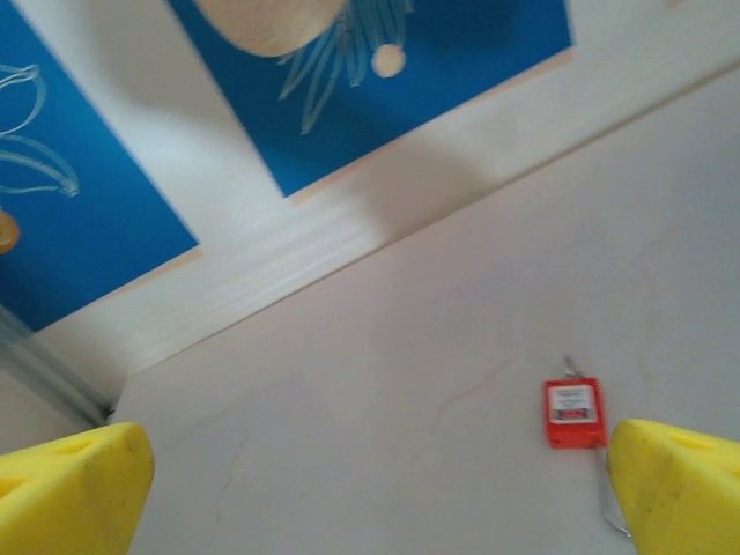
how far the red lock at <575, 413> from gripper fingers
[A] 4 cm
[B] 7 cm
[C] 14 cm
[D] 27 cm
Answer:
D
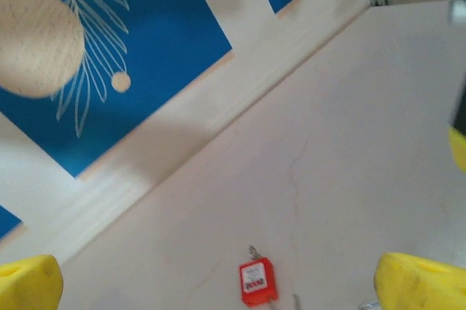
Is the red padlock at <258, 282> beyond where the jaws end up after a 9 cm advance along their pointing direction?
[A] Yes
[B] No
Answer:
A
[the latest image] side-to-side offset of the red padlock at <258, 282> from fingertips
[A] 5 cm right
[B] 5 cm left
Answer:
A
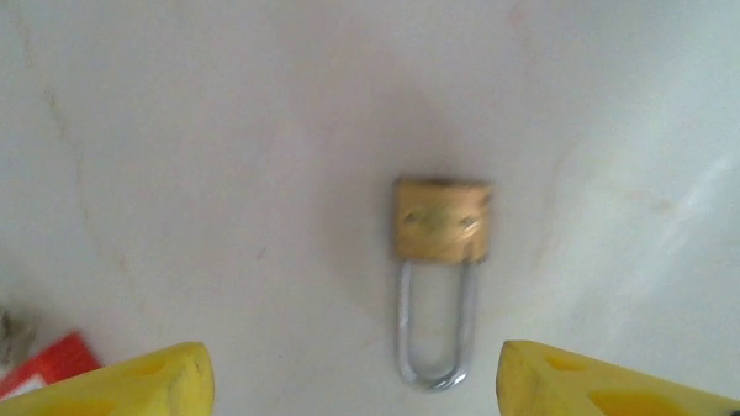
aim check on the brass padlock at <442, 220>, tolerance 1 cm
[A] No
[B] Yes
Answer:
A
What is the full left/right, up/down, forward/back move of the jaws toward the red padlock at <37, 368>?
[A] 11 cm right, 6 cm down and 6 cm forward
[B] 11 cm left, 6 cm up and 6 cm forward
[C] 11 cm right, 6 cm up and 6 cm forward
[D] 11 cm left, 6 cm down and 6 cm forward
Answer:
D
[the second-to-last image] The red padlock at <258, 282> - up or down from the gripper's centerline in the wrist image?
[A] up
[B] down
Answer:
B
